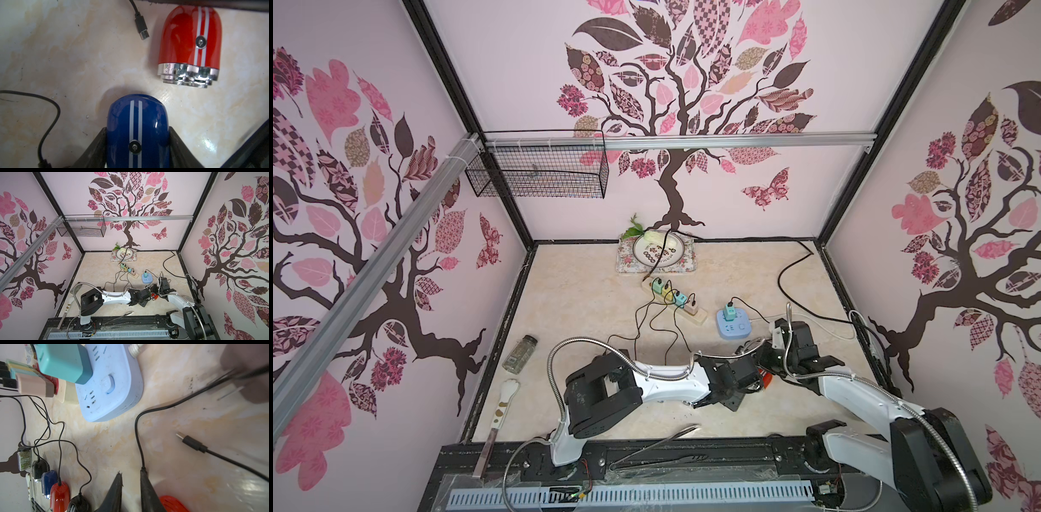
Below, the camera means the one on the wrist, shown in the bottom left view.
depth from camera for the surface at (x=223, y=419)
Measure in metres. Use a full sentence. The camera is separated from the surface at (x=223, y=419) by 0.078 m.
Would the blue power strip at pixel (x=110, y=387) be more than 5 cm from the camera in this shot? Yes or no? yes
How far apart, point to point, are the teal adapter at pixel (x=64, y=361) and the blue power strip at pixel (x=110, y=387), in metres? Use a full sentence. A string stretched from the teal adapter at pixel (x=64, y=361) to the blue power strip at pixel (x=110, y=387) would measure 0.051 m.
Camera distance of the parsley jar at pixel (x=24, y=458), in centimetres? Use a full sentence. Relative to the camera, the parsley jar at pixel (x=24, y=458) sits at a depth of 46.8 cm.
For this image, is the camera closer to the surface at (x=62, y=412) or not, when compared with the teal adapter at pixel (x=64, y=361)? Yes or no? no
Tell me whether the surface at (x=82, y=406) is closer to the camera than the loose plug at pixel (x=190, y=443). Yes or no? no
